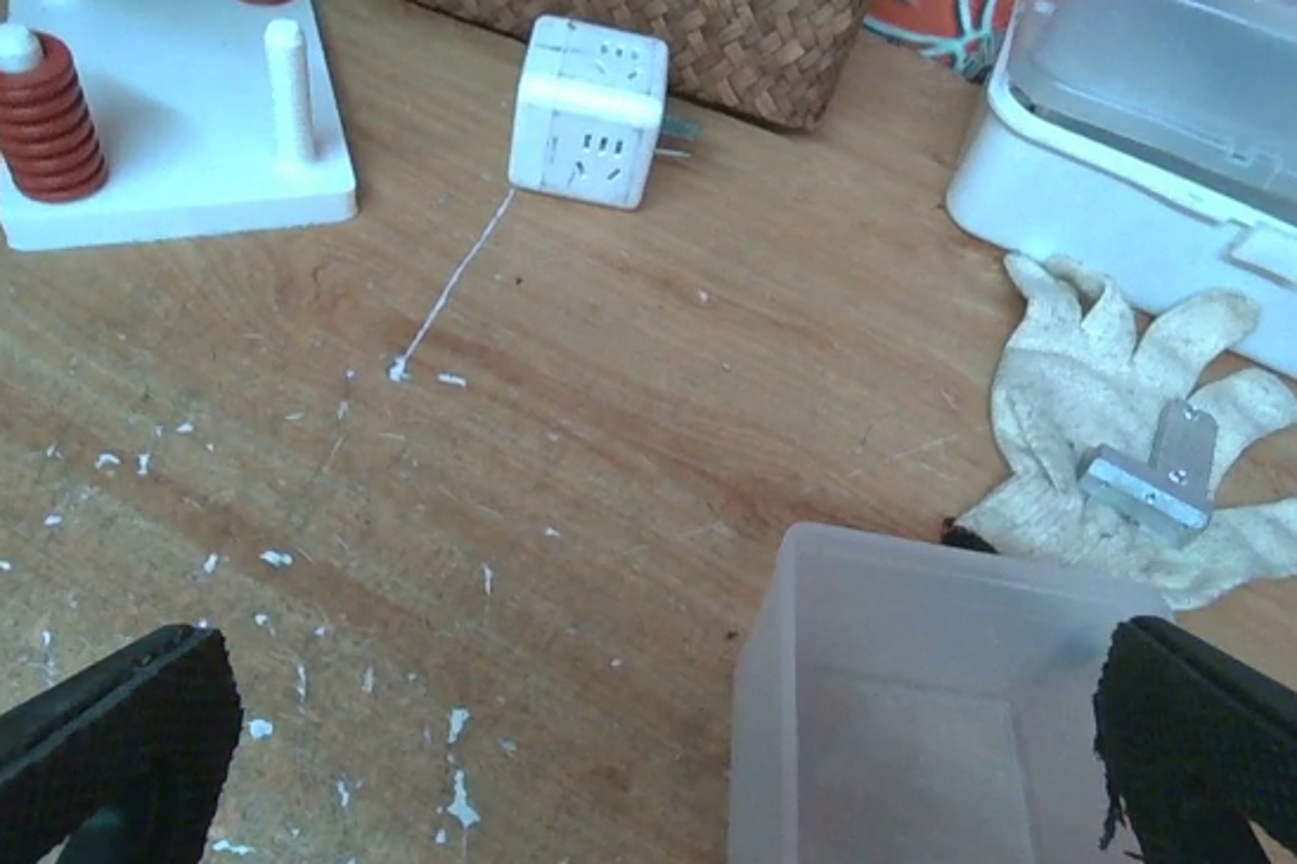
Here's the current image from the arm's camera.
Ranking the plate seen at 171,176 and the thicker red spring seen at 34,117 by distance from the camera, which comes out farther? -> The plate, I'd say.
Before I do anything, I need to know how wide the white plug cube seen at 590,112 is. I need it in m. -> 0.057 m or so.
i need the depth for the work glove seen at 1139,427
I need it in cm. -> The work glove seen at 1139,427 sits about 38.0 cm away.
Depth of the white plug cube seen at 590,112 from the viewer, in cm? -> Around 35.8 cm.
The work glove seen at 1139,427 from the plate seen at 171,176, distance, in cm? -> About 39.5 cm.
